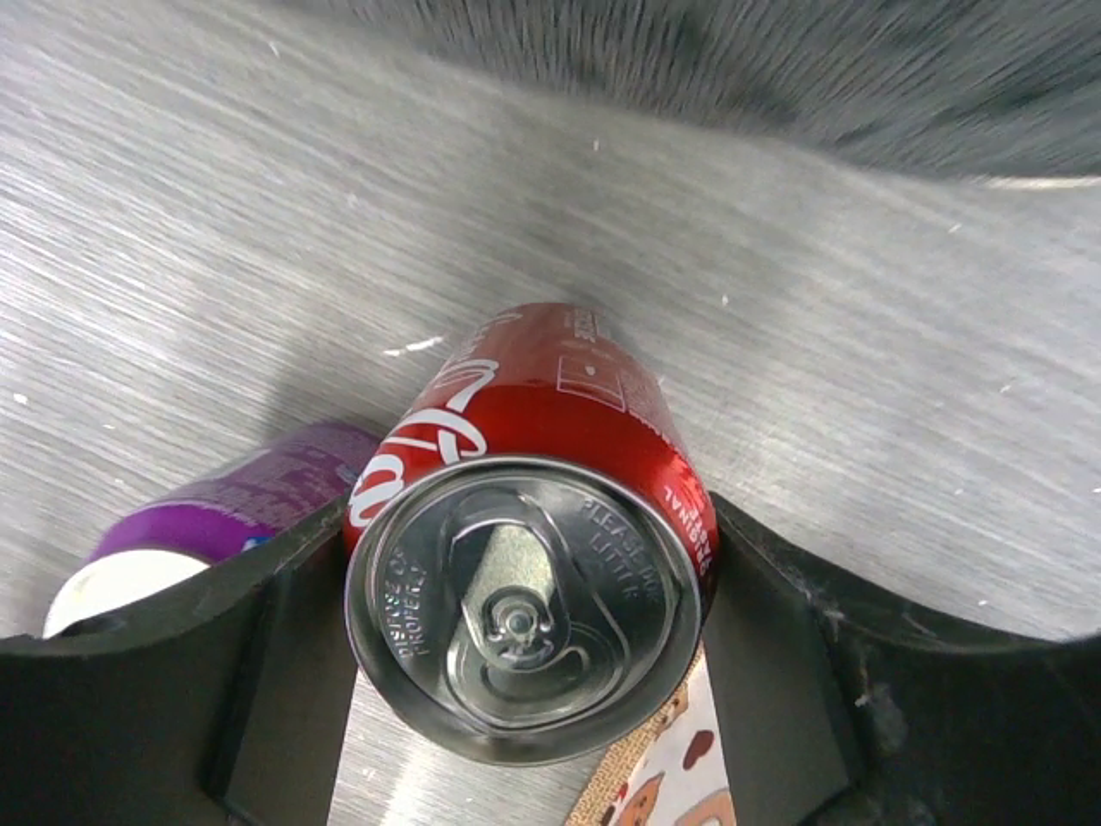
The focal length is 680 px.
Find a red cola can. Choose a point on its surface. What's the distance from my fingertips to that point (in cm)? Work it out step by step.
Where the fingertips would meet: pixel (531, 501), depth ~ 14.9 cm
Red cola can: pixel (534, 532), depth ~ 9.7 cm
Ahead = object depth - fingertip depth = 9.7 - 14.9 = -5.2 cm
Right of the fingertips ~ 0.1 cm
Down from the fingertips ~ -0.2 cm
Total distance = sqrt(ahead**2 + right**2 + down**2) = sqrt((-5.2)**2 + 0.1**2 + (-0.2)**2) = 5.2 cm
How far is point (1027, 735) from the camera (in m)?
0.048
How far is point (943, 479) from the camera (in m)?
0.247
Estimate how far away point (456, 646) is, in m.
0.104
